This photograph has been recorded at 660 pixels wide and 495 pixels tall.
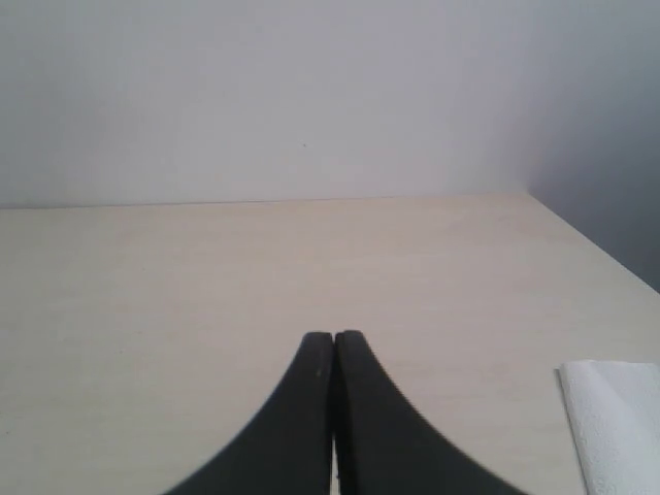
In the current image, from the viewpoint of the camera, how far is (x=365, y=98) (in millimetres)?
637

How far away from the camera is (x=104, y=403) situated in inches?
14.66

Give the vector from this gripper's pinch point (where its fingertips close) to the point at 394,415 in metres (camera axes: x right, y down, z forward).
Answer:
(0.009, -0.004, -0.040)

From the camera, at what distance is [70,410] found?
36.5 centimetres

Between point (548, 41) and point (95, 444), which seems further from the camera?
point (548, 41)

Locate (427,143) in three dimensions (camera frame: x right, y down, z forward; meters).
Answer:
(0.134, -0.113, 0.686)

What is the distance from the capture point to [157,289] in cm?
50.3

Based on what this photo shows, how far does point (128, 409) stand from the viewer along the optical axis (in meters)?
0.368

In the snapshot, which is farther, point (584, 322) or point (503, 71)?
point (503, 71)

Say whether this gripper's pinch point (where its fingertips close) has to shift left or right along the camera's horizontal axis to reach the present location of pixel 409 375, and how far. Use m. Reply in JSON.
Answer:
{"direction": "right", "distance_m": 0.064}

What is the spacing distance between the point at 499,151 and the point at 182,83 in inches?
16.88

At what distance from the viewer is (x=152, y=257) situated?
0.558m

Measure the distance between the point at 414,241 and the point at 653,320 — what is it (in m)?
0.252

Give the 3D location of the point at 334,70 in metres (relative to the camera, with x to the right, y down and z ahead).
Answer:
(0.008, -0.189, 0.612)

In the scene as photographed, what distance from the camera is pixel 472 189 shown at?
0.739 m

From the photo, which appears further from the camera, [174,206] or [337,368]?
[174,206]

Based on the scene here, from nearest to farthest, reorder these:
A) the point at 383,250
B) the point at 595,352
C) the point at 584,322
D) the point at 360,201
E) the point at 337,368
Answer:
the point at 337,368, the point at 595,352, the point at 584,322, the point at 383,250, the point at 360,201

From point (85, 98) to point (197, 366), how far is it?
1.187 feet

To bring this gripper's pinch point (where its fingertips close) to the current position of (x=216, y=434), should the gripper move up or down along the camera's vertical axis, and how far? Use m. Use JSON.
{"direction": "down", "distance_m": 0.108}

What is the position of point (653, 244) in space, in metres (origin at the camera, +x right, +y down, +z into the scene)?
(0.543, 0.028, 0.857)

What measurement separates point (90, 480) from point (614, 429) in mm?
352

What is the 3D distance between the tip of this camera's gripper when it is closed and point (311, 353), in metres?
0.019

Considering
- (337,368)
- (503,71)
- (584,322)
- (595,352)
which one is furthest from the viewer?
(503,71)

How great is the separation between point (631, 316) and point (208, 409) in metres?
0.404

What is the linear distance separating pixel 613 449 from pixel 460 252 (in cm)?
28.1

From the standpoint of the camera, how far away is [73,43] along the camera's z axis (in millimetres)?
559

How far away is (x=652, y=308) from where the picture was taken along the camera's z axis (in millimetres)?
510
